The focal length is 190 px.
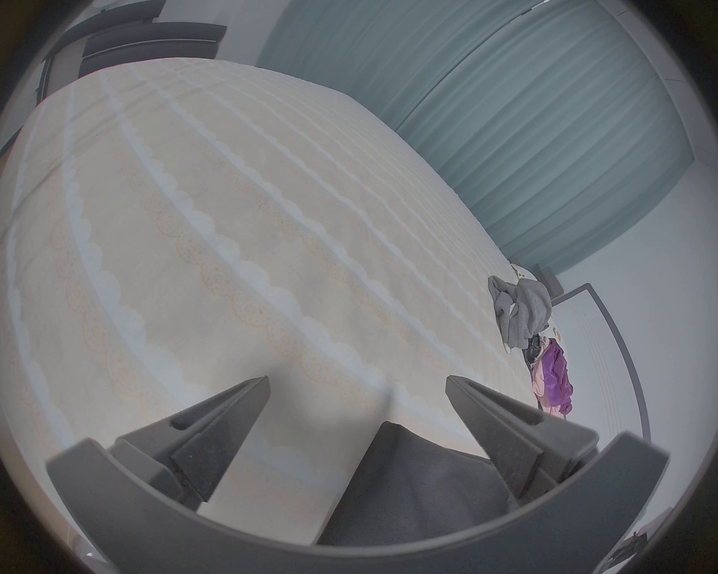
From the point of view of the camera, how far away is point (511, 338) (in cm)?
32.8

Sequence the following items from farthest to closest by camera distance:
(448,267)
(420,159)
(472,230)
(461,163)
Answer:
(461,163)
(420,159)
(472,230)
(448,267)

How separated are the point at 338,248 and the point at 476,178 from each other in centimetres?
146.0

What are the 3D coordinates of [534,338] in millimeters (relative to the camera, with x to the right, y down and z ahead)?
(517, 149, 436)

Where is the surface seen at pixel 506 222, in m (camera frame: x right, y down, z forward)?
(1.103, -0.487, 1.191)

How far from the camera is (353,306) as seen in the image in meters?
0.16

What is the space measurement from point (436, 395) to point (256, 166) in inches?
11.63

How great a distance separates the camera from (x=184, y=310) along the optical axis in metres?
0.09

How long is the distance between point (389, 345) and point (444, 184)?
993 millimetres

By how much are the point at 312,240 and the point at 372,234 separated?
8.6 centimetres

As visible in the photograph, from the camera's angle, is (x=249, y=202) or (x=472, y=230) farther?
(x=472, y=230)

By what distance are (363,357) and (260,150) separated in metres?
0.25

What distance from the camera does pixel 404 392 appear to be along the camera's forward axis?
5.88 inches

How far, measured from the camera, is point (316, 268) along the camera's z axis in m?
0.16

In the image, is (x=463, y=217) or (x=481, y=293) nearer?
(x=481, y=293)

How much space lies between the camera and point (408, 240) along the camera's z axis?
27.7 centimetres

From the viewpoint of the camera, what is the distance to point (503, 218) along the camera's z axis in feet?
3.89

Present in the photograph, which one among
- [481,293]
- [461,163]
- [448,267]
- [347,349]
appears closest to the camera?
[347,349]

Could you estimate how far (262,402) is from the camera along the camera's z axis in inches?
3.27

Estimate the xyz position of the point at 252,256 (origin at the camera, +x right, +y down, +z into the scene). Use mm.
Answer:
(-76, -22, 127)

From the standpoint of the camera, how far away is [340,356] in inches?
5.22

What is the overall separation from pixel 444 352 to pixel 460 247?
31.9cm
